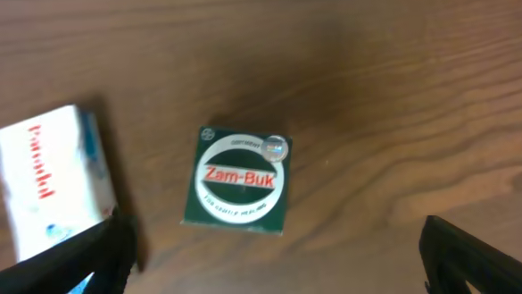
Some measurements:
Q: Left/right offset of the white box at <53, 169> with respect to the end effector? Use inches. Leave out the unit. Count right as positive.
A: -5.4
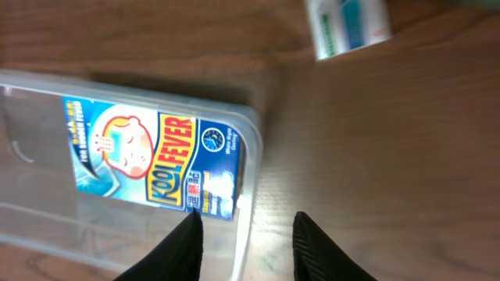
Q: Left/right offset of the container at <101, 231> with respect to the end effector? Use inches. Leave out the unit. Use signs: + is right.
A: -7.3
